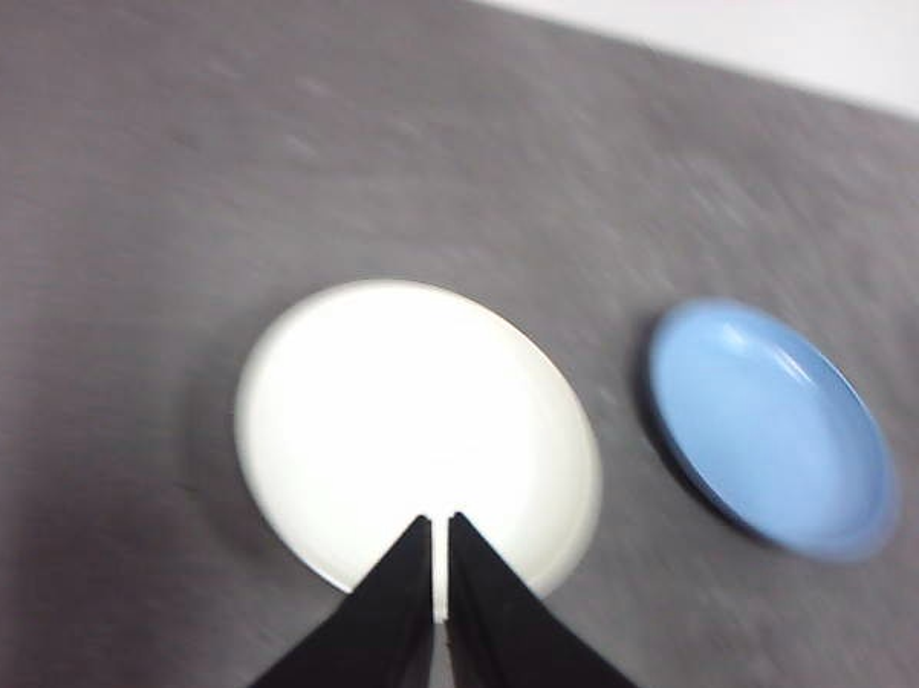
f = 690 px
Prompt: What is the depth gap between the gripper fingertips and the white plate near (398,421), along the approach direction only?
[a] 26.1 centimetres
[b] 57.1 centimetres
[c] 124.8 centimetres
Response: a

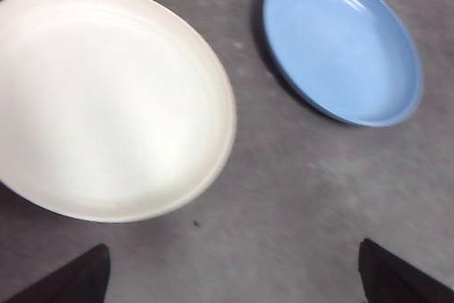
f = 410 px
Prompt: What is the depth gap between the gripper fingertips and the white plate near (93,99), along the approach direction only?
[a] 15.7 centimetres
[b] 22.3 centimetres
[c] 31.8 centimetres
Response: b

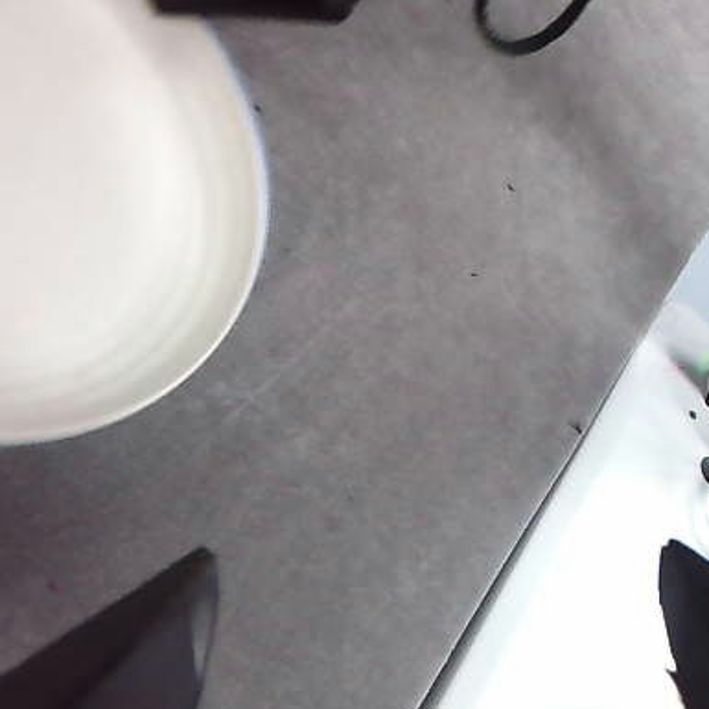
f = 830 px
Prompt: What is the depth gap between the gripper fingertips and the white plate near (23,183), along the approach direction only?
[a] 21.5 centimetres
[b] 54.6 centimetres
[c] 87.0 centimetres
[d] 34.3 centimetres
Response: a

